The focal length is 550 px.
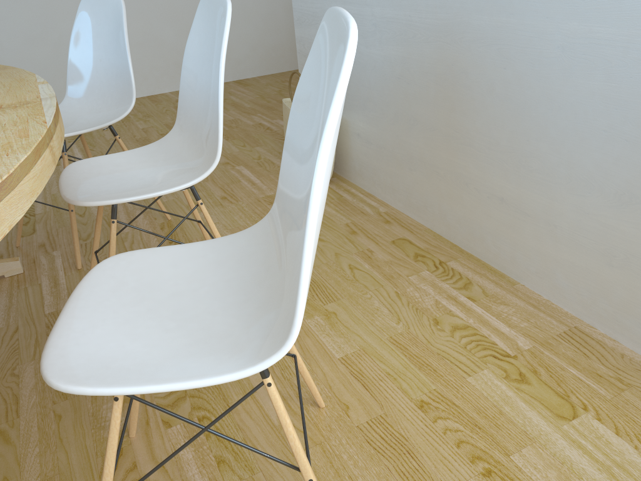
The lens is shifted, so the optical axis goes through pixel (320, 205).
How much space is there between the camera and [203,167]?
147 centimetres

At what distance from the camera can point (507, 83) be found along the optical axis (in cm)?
154

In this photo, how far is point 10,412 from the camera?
137cm

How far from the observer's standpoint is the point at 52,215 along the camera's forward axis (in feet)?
8.13

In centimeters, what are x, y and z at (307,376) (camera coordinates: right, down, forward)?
(-3, 38, 122)

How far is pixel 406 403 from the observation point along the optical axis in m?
1.29

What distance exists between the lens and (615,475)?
1.08 metres

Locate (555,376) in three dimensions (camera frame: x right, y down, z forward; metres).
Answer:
(0.57, 0.41, 1.33)

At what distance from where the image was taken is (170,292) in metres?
0.97

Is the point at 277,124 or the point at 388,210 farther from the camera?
the point at 277,124

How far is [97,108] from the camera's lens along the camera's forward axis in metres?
2.22

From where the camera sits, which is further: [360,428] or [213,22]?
[213,22]

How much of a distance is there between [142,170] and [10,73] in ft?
1.55

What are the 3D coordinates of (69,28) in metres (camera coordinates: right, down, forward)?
(-1.90, -1.34, 4.20)

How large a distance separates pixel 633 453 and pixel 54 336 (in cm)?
112

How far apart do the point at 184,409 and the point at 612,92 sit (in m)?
1.24

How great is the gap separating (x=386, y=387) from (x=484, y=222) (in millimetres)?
692

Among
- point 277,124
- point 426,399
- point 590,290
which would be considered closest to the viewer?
point 426,399

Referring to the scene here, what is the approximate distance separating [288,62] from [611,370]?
4258mm

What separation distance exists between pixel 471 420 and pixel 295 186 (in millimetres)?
690

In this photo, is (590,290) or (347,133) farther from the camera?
(347,133)

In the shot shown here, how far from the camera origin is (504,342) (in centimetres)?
146

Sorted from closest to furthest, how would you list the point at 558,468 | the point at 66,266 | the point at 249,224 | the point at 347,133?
1. the point at 558,468
2. the point at 66,266
3. the point at 249,224
4. the point at 347,133
